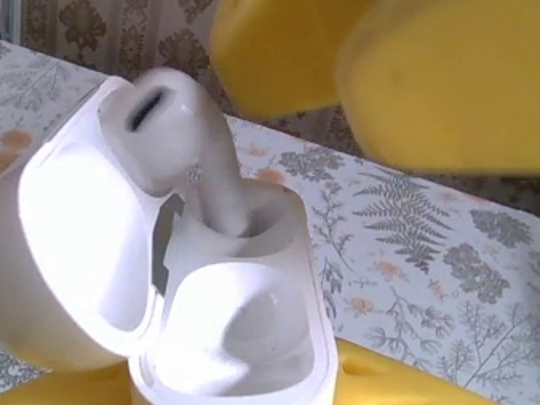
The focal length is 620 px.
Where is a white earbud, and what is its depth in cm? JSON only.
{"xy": [163, 125], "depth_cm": 8.0}
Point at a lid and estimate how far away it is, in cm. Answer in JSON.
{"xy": [56, 258], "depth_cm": 6.4}
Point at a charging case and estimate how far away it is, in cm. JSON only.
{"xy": [91, 271], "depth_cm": 6.8}
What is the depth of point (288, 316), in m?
0.072
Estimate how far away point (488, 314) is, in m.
0.510
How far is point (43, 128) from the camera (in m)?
0.623
